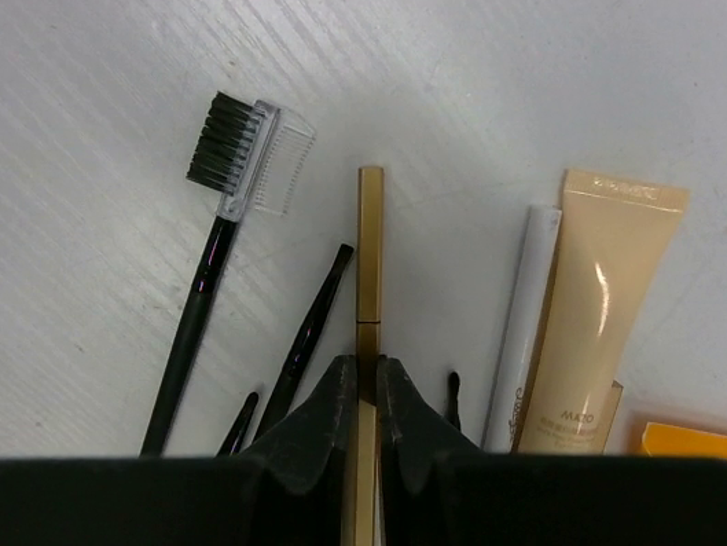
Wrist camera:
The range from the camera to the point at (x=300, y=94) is 13.1 cm.
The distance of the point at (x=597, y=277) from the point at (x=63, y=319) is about 13.9 cm.
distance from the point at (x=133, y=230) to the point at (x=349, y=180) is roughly 5.6 cm
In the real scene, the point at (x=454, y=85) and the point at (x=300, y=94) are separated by 3.7 cm, point to point.
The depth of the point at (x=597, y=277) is 13.9 cm.
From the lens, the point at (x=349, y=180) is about 13.7 cm away.
